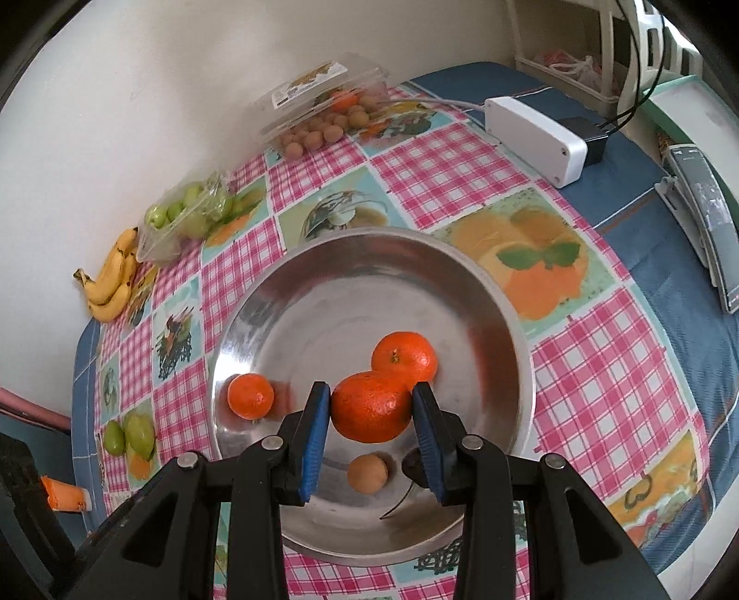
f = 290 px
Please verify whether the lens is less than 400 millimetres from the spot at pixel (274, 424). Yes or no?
Yes
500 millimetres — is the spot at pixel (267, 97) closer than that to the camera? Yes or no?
Yes
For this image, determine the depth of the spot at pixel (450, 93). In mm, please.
305
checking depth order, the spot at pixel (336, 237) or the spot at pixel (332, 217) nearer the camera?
spot at pixel (336, 237)
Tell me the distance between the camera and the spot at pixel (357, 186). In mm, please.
275
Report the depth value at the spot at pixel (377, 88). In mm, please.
264
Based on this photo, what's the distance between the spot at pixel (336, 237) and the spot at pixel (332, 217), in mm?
69
